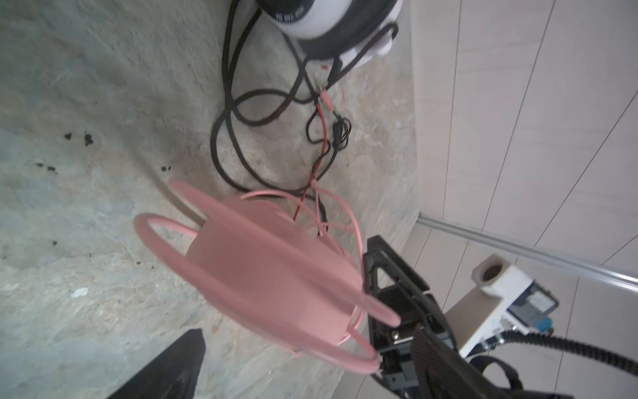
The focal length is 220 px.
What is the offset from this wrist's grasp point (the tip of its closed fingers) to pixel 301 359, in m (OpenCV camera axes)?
(-0.011, 0.224, 0.351)

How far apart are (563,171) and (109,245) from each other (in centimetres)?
79.3

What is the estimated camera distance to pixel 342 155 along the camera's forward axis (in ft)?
1.20

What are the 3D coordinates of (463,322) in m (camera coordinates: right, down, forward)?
(0.145, 0.095, 0.207)

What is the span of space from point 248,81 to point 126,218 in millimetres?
153

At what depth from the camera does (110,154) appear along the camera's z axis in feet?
0.51

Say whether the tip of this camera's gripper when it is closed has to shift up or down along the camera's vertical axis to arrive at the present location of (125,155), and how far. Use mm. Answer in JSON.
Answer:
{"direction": "up", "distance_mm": 90}

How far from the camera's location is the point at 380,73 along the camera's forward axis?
383 millimetres

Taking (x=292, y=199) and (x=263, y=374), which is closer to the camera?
(x=292, y=199)

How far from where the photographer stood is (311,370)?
1.628 feet

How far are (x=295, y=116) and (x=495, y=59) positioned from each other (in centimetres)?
42.8

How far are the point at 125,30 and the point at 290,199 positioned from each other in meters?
0.21

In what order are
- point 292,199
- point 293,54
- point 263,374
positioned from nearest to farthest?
point 293,54
point 292,199
point 263,374

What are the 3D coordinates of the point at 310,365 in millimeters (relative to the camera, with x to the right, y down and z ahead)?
(6, 309, 482)

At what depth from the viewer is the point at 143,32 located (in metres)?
0.15

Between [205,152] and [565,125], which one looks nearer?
[205,152]

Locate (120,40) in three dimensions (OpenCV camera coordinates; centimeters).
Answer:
(-12.1, -10.5, 14.5)

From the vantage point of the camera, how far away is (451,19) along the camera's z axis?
413 millimetres

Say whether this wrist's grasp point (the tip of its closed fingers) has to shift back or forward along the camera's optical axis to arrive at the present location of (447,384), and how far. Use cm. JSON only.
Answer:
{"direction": "back", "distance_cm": 3.0}

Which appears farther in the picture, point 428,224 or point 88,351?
point 428,224

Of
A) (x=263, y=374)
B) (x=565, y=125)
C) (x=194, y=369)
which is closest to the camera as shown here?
(x=194, y=369)

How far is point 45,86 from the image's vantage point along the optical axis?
0.13 meters

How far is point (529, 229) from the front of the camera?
65.4cm

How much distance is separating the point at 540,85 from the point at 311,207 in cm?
48.1

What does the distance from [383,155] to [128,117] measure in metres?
0.44

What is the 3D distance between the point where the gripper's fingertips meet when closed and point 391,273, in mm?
127

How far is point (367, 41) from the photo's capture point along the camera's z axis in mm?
195
